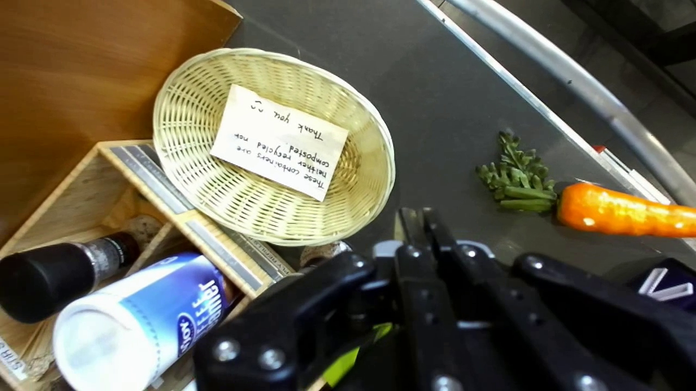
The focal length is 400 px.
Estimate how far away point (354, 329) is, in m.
0.123
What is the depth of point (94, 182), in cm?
39.9
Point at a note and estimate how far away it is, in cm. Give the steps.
Pixel: (281, 143)
Endpoints: (222, 120), (335, 166)
Size in pixels = √((335 − 222)² + (166 − 120)²) = 122 px
Physical size ≈ 12.7 cm
Distance = focal length × physical size ÷ size in pixels = 400 × 12.7 ÷ 122 = 41.6 cm
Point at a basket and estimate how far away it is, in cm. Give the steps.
Pixel: (257, 207)
Endpoints: (156, 100), (389, 194)
Size in pixels = √((389 − 156)² + (194 − 100)²) = 251 px
Physical size ≈ 24.2 cm
Distance = focal length × physical size ÷ size in pixels = 400 × 24.2 ÷ 251 = 38.6 cm
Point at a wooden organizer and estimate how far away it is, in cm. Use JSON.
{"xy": [117, 188], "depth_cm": 44.0}
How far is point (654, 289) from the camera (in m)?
0.326
